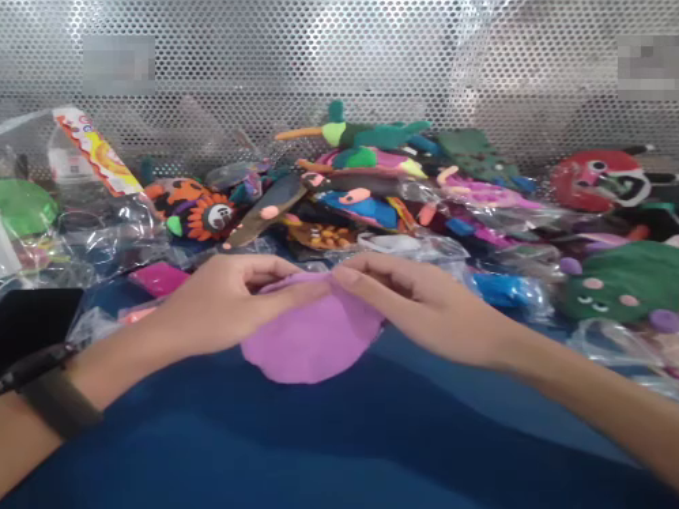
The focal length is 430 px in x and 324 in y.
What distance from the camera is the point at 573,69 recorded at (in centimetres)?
67.1

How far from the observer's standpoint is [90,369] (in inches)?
9.18

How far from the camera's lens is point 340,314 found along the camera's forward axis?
33.7cm

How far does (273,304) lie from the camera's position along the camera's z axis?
1.003 feet

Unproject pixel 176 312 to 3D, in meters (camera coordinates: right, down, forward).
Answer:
(-0.103, 0.050, 0.268)

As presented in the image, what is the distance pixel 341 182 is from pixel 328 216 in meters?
0.125

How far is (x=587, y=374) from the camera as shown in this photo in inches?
12.00

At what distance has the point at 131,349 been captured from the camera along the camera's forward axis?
24.6cm

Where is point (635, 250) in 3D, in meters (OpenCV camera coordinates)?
(0.285, -0.011, 0.523)

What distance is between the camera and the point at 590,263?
20.78 inches

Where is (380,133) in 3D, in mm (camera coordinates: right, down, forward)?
(55, -215, 583)

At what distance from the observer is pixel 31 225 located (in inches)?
18.43

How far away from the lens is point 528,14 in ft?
1.994
